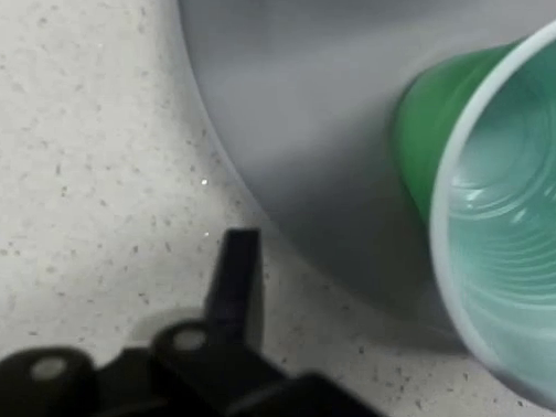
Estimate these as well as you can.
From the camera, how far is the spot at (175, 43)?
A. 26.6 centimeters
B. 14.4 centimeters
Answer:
A
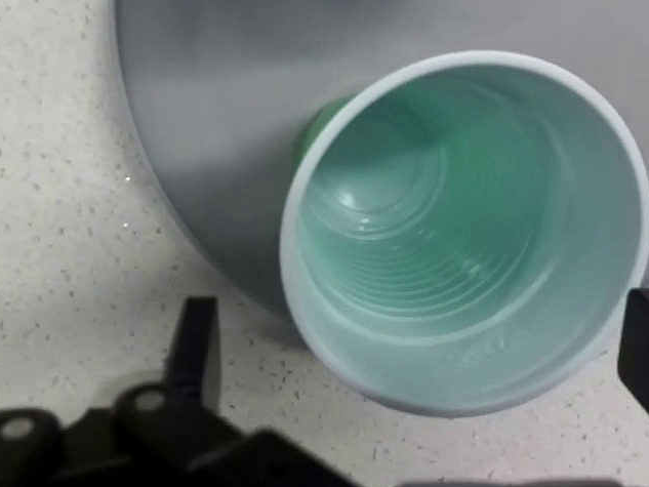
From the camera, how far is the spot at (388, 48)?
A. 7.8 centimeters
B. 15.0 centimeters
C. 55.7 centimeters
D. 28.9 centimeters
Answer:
D
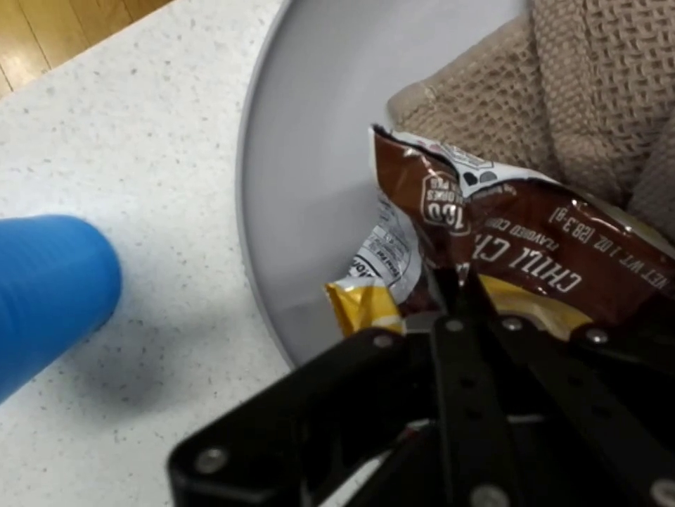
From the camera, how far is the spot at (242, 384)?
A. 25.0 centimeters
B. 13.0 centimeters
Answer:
A
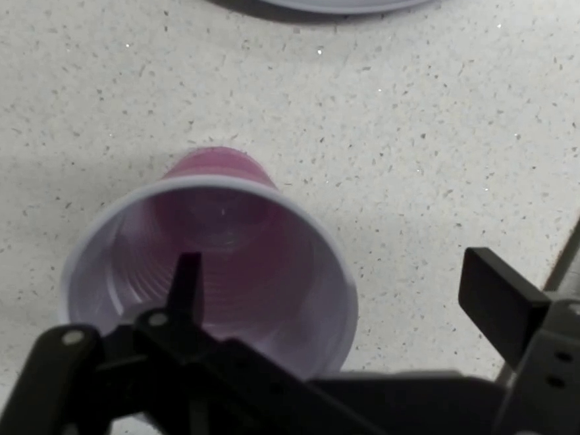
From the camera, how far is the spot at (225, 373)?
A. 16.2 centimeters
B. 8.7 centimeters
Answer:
B
